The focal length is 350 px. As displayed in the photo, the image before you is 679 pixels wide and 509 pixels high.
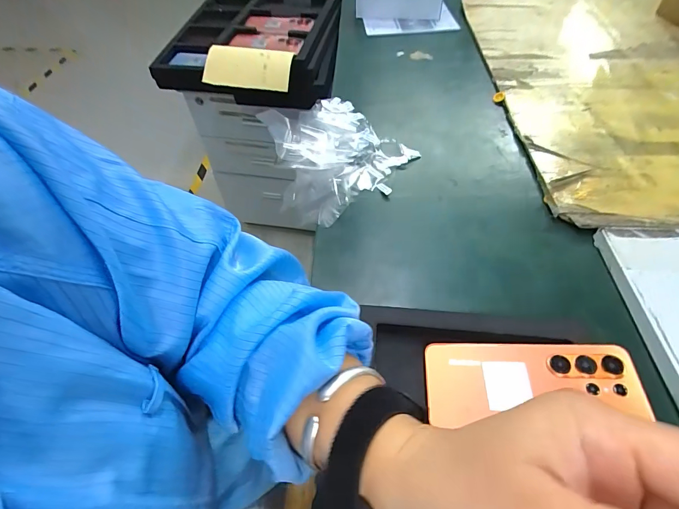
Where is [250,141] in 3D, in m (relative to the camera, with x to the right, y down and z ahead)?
(-0.258, -0.325, 1.020)

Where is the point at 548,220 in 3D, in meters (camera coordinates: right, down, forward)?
(0.269, -0.043, 0.455)

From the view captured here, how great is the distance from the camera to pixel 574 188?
46.7 centimetres

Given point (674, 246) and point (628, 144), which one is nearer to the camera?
point (674, 246)

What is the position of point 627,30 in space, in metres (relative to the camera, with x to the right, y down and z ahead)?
(0.639, -0.499, 0.778)

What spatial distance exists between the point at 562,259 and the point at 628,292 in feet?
0.231

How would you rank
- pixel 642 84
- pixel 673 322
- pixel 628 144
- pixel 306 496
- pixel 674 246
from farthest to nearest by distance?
pixel 642 84 → pixel 628 144 → pixel 674 246 → pixel 673 322 → pixel 306 496

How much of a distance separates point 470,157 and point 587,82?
0.319 metres

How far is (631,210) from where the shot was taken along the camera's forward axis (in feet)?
1.447

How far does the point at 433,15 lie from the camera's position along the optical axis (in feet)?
2.682

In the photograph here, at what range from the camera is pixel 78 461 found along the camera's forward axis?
16.3 centimetres

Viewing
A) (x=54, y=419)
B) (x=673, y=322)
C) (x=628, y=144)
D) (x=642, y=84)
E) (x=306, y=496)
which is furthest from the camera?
(x=642, y=84)

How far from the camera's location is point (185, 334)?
0.225 meters

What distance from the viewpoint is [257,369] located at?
0.693ft

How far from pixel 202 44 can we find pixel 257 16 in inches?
5.80

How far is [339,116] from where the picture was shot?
20.82 inches

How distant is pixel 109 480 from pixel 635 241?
0.523 metres

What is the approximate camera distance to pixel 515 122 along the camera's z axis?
0.573 m

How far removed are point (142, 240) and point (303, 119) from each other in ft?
1.234

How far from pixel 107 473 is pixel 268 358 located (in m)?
0.090

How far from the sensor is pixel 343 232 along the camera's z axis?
18.05 inches

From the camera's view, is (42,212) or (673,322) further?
(673,322)

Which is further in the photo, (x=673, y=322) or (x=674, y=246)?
(x=674, y=246)
